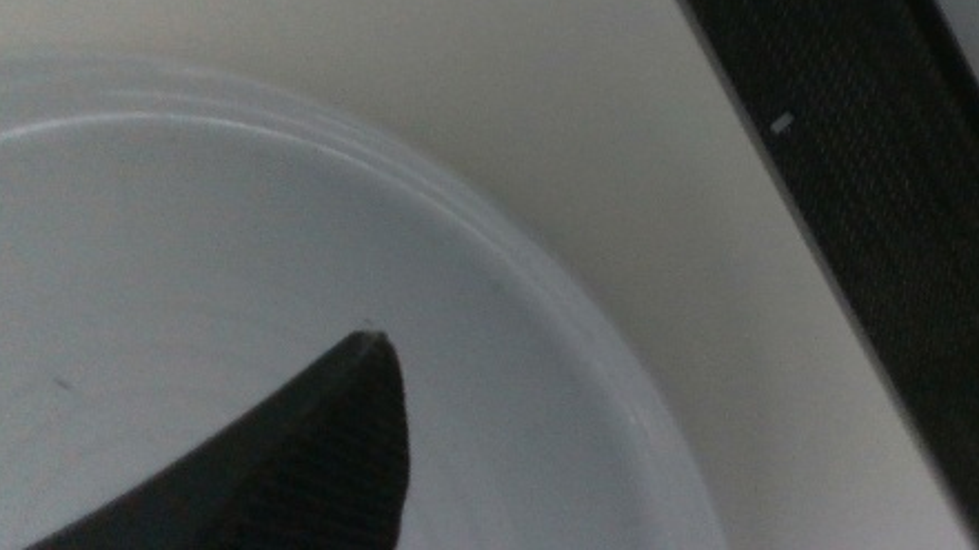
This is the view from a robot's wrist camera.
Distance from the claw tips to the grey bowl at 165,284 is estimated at 99 mm.
